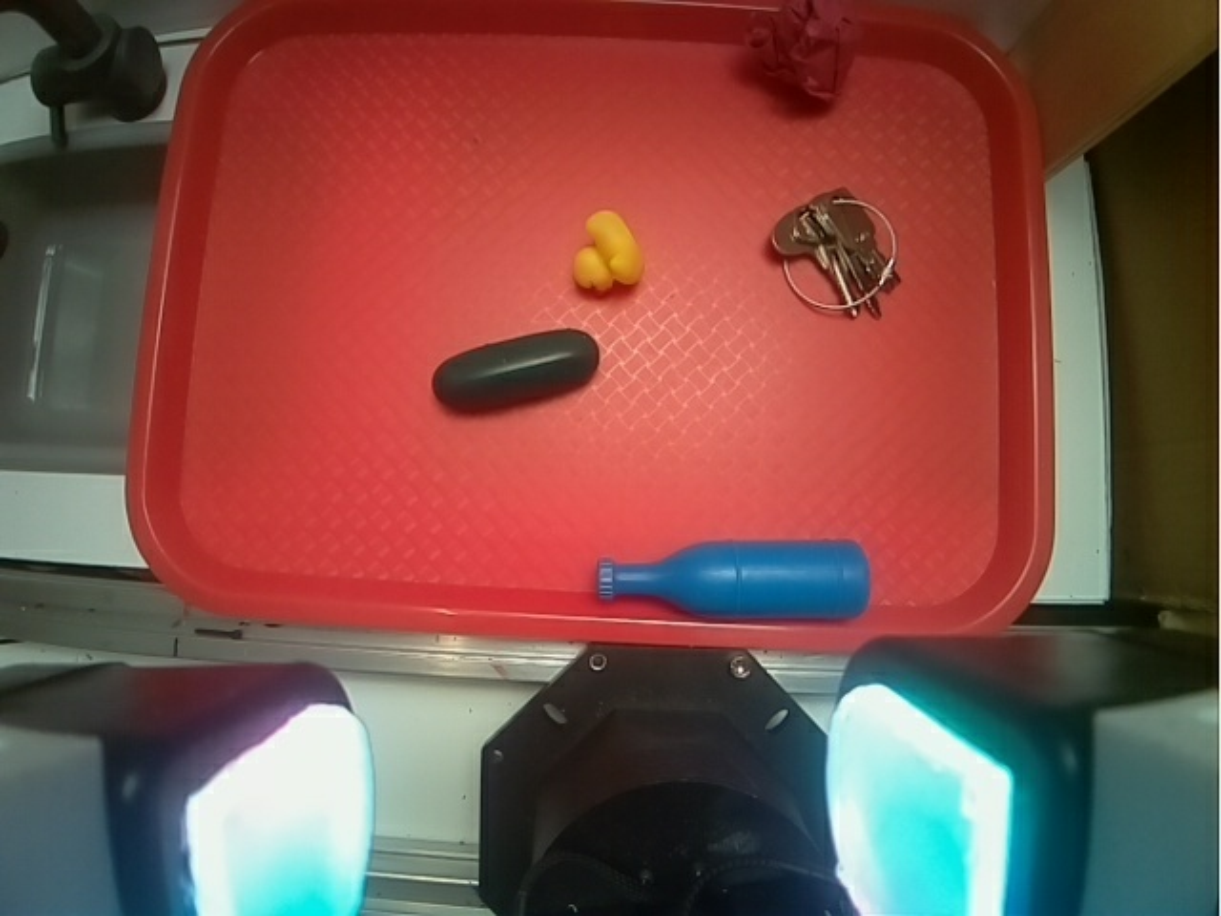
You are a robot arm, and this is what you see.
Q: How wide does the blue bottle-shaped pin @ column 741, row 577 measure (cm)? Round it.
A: ~3 cm.
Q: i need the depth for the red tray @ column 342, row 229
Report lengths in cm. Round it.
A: ~32 cm.
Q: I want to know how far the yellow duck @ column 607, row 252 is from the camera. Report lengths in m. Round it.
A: ~0.30 m.
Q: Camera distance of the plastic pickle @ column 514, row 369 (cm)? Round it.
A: ~30 cm.
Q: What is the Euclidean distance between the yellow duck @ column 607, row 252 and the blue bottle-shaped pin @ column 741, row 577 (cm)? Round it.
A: ~16 cm.
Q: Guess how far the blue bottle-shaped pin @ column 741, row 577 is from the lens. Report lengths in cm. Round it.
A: ~27 cm.
